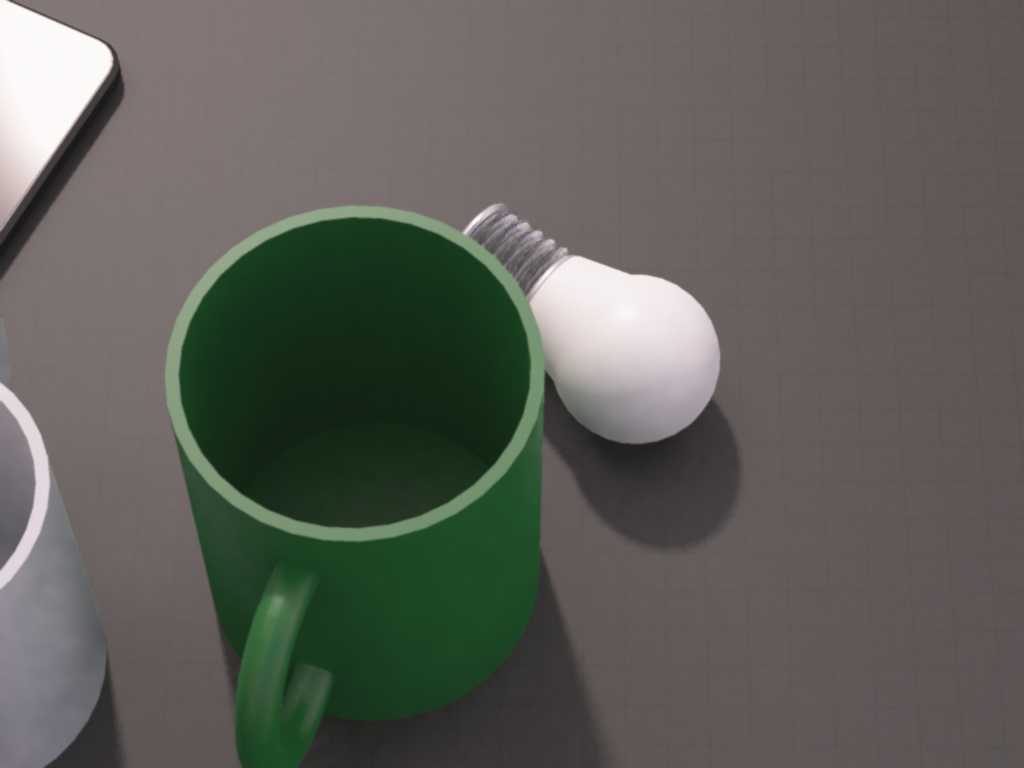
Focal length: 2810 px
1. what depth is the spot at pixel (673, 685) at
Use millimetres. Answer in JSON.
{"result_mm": 695}
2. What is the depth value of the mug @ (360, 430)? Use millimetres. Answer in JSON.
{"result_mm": 723}
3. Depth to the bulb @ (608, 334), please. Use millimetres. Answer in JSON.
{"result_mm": 694}
